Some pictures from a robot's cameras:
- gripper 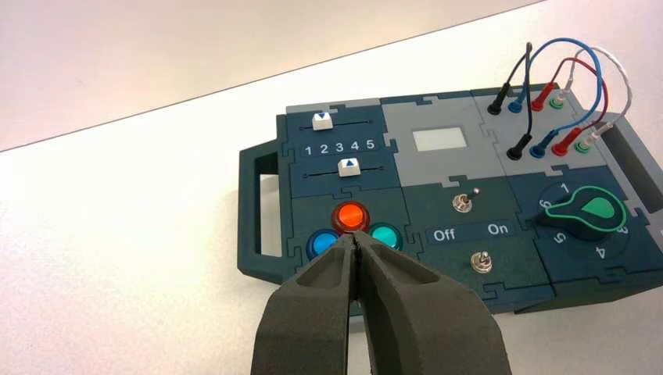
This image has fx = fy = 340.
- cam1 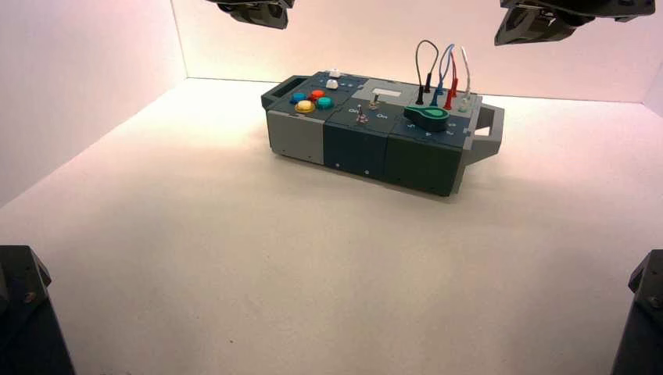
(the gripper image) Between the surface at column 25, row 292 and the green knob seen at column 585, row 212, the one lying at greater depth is the surface at column 25, row 292.
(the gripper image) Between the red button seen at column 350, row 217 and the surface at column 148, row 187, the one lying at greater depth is the surface at column 148, row 187.
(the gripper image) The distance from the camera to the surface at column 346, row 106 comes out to 35 centimetres.
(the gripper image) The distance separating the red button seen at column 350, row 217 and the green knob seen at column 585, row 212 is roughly 19 centimetres.
